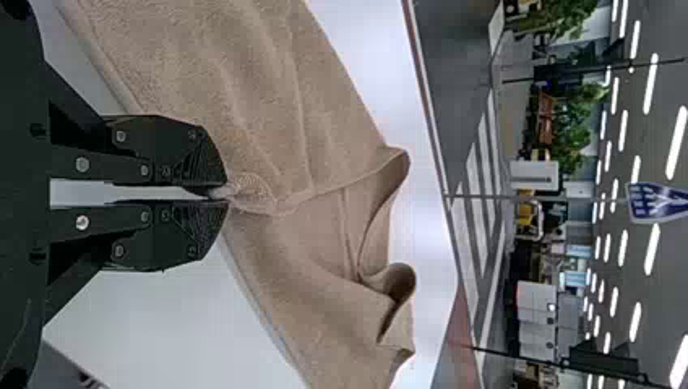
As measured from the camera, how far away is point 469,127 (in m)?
4.73

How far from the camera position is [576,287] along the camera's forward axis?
9689 millimetres

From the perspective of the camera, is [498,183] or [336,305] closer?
[336,305]

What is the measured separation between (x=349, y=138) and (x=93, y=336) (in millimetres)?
295

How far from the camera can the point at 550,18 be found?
24.039ft

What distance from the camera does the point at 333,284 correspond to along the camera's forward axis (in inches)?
14.55

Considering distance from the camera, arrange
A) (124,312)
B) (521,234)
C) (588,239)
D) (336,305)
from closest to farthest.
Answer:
(124,312) < (336,305) < (521,234) < (588,239)

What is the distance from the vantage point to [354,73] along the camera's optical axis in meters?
0.46

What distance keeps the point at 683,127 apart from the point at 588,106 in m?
6.80

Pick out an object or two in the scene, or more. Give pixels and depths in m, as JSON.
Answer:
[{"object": "towel", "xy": [266, 98], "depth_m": 0.308}]

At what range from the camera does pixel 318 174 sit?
1.203ft

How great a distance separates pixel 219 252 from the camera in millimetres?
295

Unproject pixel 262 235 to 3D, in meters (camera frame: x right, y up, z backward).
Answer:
(-0.072, -0.038, -0.310)

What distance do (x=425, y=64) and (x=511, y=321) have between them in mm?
6502

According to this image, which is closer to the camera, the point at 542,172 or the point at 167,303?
the point at 167,303

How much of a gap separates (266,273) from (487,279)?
624.4 centimetres

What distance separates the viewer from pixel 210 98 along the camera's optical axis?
0.889 ft

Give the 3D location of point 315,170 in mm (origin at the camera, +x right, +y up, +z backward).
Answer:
(-29, 23, -364)
